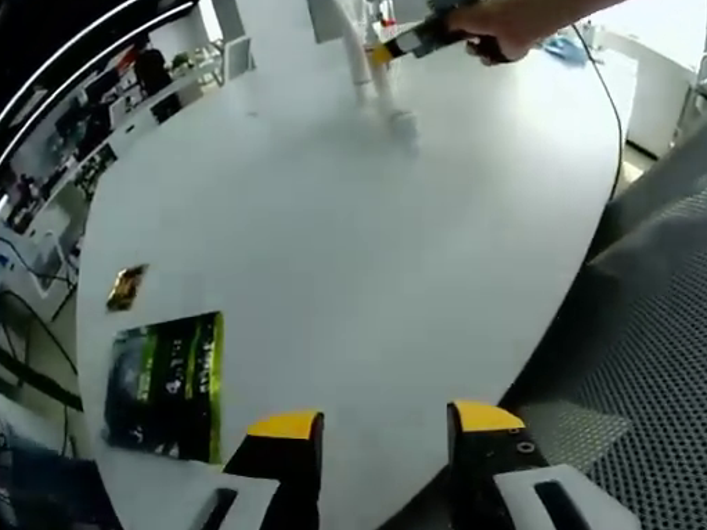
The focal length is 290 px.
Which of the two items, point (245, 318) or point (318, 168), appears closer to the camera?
point (245, 318)

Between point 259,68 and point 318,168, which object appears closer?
point 318,168

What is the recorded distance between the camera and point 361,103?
0.411 metres

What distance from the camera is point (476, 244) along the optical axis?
0.673 ft

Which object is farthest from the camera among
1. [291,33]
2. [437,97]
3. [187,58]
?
[187,58]

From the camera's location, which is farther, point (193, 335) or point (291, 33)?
point (291, 33)

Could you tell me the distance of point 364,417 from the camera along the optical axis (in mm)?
150

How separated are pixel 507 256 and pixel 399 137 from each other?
0.201 meters

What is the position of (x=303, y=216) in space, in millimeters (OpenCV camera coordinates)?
(-46, -44, 263)

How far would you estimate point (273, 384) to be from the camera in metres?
0.173

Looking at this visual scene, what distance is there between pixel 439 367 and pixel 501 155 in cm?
23.3

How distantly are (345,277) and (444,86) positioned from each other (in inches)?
15.82

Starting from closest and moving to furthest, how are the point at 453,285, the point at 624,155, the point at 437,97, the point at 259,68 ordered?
the point at 453,285 → the point at 624,155 → the point at 437,97 → the point at 259,68

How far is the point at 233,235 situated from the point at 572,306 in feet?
0.990

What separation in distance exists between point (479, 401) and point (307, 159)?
0.984ft

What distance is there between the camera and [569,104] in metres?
0.338

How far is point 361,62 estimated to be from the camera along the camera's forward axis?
0.356 meters

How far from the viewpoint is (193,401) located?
0.567 feet

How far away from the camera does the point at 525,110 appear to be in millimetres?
329

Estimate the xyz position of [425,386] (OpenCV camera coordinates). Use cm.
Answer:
(4.0, 6.9, 15.4)

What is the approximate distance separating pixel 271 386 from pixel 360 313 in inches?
3.01

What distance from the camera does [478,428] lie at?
0.080 m

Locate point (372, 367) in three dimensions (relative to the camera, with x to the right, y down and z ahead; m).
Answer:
(0.011, 0.061, 0.168)
